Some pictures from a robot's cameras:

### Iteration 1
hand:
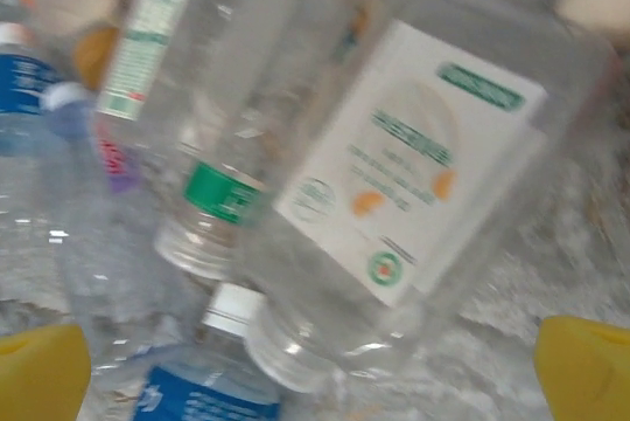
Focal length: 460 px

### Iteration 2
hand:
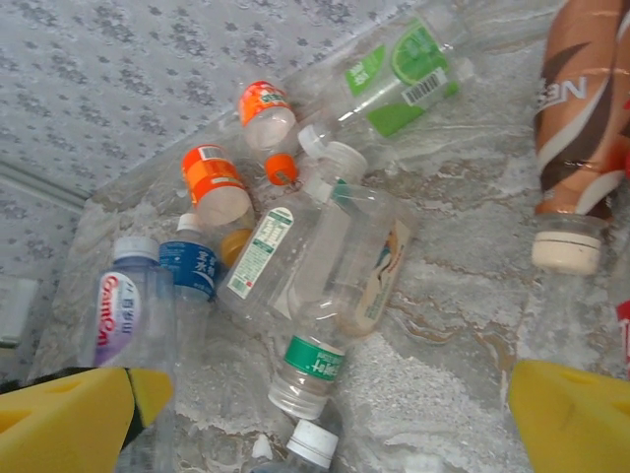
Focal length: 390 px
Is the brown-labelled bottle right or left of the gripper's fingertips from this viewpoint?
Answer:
Right
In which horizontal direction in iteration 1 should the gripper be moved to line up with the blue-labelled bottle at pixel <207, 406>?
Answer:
Left
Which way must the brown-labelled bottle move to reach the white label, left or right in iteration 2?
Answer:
Left
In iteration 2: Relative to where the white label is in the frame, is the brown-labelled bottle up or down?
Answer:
Up
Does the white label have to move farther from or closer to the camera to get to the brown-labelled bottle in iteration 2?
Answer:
Closer
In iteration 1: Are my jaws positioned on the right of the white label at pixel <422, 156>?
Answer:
No
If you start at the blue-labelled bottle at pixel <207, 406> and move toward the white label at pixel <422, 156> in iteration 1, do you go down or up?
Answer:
Up
